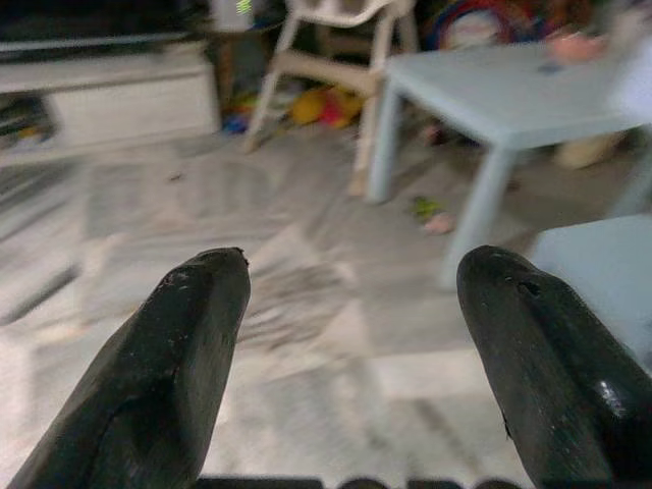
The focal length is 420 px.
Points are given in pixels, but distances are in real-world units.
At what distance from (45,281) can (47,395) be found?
13.50 inches

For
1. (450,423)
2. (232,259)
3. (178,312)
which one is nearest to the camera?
(178,312)

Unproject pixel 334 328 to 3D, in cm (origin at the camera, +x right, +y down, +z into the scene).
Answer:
(1.4, 20.1, 98.2)

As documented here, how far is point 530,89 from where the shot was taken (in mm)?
993

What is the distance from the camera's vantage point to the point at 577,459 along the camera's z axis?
0.200 feet

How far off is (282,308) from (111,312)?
0.407 meters

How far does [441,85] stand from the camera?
988mm

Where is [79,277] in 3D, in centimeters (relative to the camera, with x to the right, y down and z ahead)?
(-64.2, 8.9, 107.4)

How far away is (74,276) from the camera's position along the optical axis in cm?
107.7

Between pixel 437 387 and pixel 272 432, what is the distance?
0.353m

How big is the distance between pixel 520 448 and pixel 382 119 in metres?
1.181

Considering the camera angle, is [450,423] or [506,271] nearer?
[506,271]

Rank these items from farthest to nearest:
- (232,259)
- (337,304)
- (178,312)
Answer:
(337,304)
(232,259)
(178,312)

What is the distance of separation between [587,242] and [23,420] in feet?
3.836

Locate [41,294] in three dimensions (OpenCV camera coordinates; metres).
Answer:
(-0.712, 0.129, 1.030)

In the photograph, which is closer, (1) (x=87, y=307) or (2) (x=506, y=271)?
(2) (x=506, y=271)

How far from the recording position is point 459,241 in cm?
100.4

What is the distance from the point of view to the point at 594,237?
2.809 ft

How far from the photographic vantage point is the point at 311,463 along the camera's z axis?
767mm

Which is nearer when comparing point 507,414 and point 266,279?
point 507,414

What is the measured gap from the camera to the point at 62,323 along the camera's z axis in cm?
96.6

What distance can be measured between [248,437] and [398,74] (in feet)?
2.975

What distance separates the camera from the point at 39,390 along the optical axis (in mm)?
849
